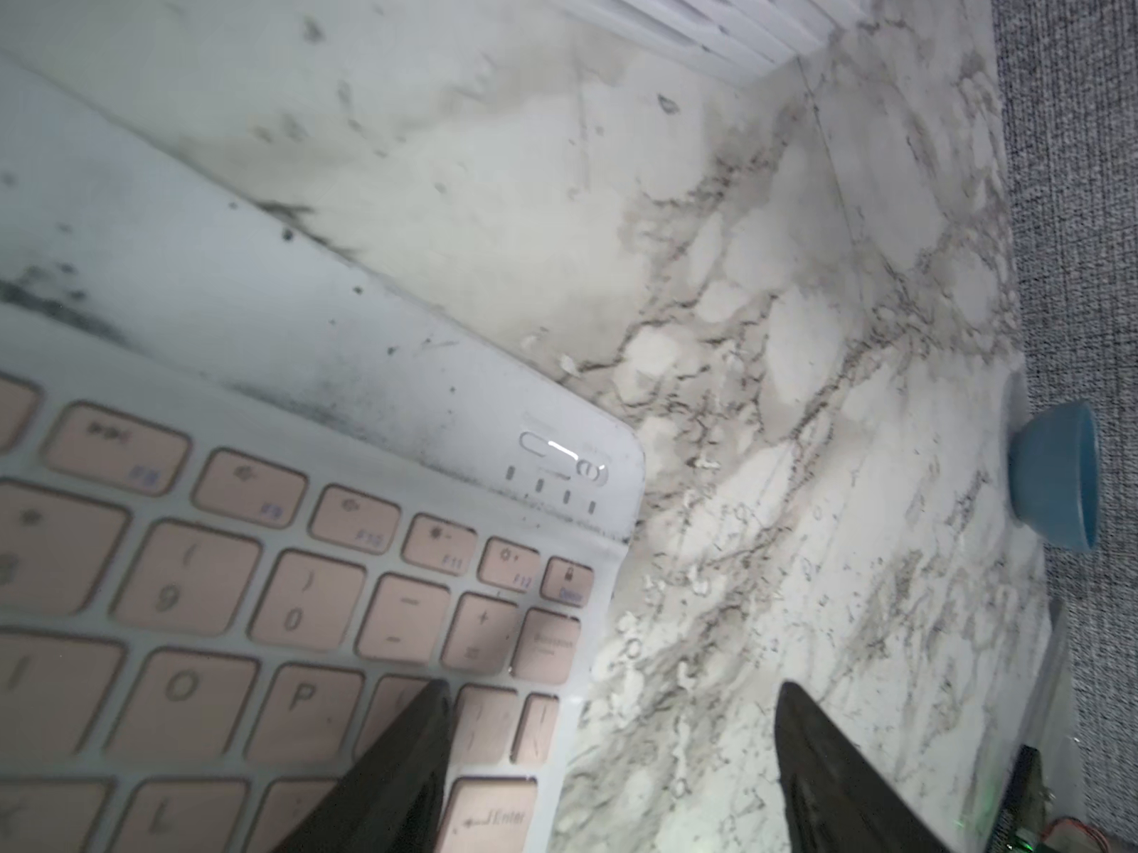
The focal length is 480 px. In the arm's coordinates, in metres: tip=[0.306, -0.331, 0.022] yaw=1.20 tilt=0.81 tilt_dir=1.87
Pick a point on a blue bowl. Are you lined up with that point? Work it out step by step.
Blue bowl: at (1055, 448)
Going straight down, the gripper lands at: (561, 675)
Error right in the picture ≈ 0.421 m
Error up in the picture ≈ 0.037 m
Picture right, in the arm's axes = (cos(yaw), sin(yaw)) = (cos(1.20), sin(1.20)) = (0.362, 0.932)
Picture up, in the arm's axes = (-sin(yaw), cos(yaw)) = (-0.932, 0.362)
Move = error right × picture right + error up × picture up = 0.421 × (0.362, 0.932) + 0.037 × (-0.932, 0.362) = (0.118, 0.406) m
Target = tip + move = (0.306, -0.331) + (0.118, 0.406) = (0.424, 0.075) m
Distance to move = √(0.118² + 0.406²) = 0.423 m
Lined up (within 0.02 m)? 0.423 ≥ 0.02, so no
